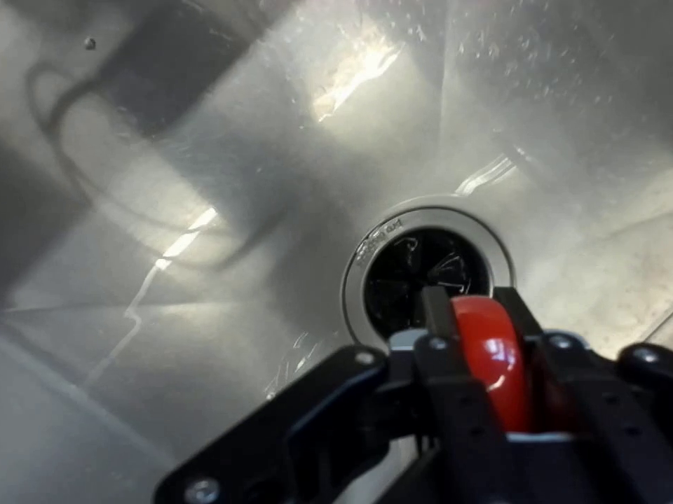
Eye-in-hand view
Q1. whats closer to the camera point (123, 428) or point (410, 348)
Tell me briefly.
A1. Looks like point (410, 348).

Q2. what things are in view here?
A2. a metal sink, a round drain with a dark opening, a black gripper and a shiny red object.

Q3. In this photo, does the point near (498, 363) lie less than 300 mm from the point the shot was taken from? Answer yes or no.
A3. yes

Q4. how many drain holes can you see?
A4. just one

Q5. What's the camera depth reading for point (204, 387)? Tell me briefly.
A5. Point (204, 387) sits about 332 mm away.

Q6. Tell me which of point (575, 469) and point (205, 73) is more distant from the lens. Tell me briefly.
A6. Point (205, 73).

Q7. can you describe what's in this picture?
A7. a black robotic gripper holds something shiny and red over a metal sink with a round drain.

